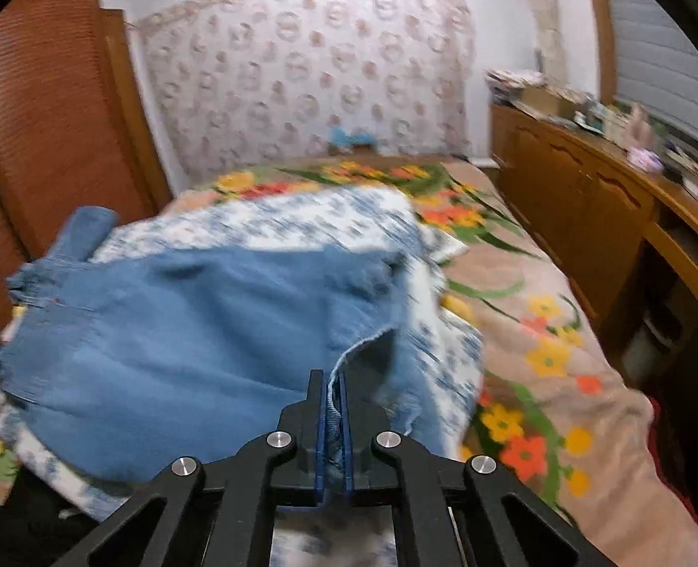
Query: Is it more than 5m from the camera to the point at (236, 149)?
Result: Nope
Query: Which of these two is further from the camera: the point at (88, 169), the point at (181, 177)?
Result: The point at (181, 177)
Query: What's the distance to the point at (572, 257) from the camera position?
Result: 1.12m
